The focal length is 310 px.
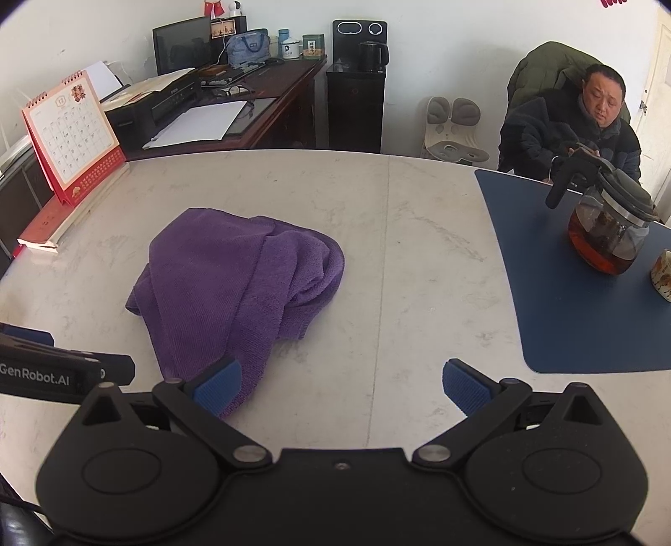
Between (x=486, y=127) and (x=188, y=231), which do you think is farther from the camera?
(x=486, y=127)

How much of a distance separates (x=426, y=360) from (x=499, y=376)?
7.8cm

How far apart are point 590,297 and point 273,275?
42.3 cm

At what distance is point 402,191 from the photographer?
459 mm

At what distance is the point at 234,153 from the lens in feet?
1.827

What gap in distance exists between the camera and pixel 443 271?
0.359m

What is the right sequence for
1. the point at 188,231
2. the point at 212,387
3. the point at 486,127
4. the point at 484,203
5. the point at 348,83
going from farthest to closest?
the point at 486,127 → the point at 348,83 → the point at 484,203 → the point at 188,231 → the point at 212,387

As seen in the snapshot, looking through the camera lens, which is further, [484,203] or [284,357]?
[484,203]

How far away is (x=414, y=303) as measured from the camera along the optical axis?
1.083 ft

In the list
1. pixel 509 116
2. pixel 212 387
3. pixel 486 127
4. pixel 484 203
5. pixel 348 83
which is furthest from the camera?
pixel 486 127

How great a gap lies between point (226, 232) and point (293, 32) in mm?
1807

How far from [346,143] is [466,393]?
1.838 m

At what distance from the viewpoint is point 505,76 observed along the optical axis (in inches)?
54.76

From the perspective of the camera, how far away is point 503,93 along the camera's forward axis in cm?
148.3

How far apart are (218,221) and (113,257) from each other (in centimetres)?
20.2

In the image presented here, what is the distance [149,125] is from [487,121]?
6.209 feet

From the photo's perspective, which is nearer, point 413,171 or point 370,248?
point 370,248

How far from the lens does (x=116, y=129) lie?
2.041 ft

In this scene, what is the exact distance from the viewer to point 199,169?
0.524 meters

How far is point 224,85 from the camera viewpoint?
3.290 feet

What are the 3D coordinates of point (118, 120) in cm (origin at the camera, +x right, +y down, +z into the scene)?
(-62.3, -47.2, 60.4)

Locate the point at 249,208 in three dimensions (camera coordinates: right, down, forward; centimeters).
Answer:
(-13.8, -12.0, 43.7)

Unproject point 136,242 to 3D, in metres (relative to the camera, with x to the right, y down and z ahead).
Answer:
(-0.319, -0.073, 0.402)
